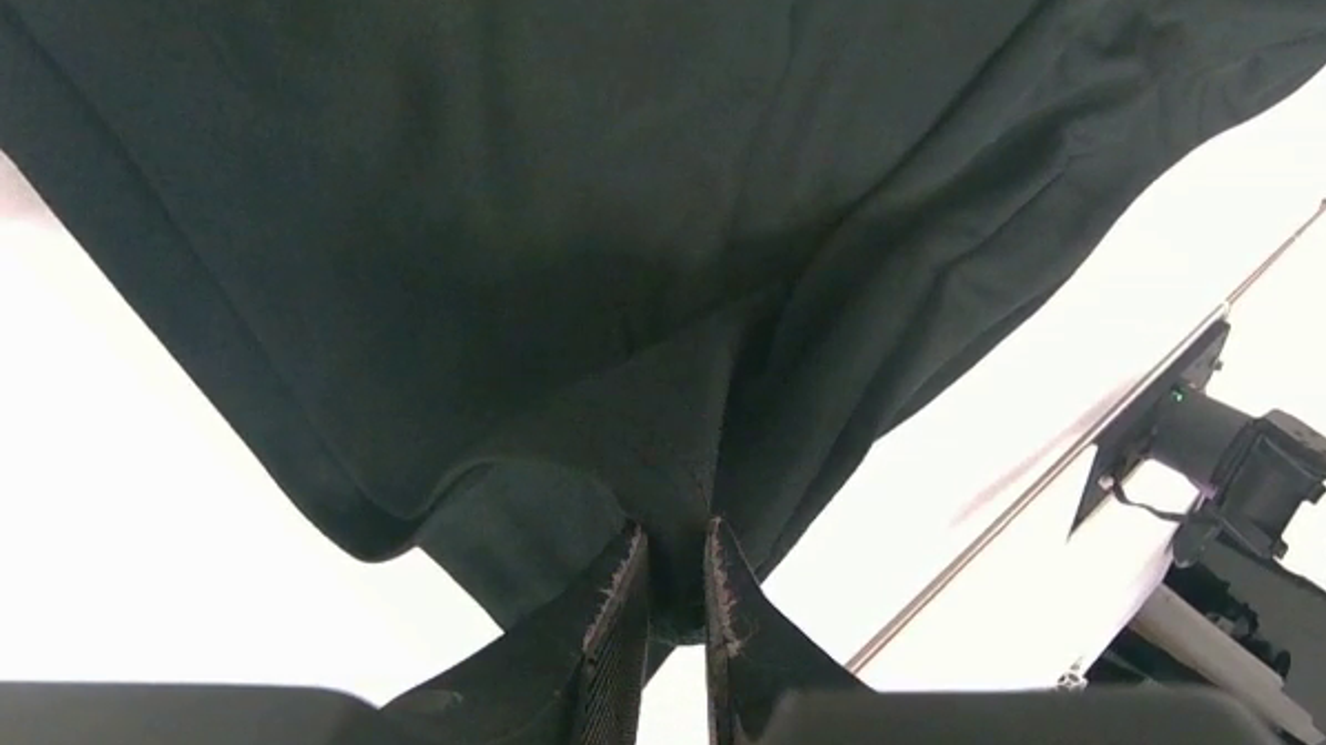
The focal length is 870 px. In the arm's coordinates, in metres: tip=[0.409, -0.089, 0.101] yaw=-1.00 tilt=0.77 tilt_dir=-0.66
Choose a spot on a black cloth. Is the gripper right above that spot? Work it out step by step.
Black cloth: at (544, 218)
Going straight down, the gripper lands at: (637, 505)
Error right in the image ≈ 0.028 m (measured in the arm's xy plane; from this camera angle, the point appears left of the landing spot)
Error up in the image ≈ 0.024 m
Image right, in the arm's axes = (cos(yaw), sin(yaw)) = (cos(-1.00), sin(-1.00)) = (0.540, -0.841)
Image up, in the arm's axes = (-sin(yaw), cos(yaw)) = (0.841, 0.540)
Move = error right × image right + error up × image up = 0.028 × (0.540, -0.841) + 0.024 × (0.841, 0.540) = (0.035, -0.011) m
Goal = tip + move = (0.409, -0.089) + (0.035, -0.011) = (0.444, -0.100) m
Length of the move = √(0.035² + (-0.011)²) = 0.037 m
Lined up (within 0.02 m)? 0.037 ≥ 0.02, so no
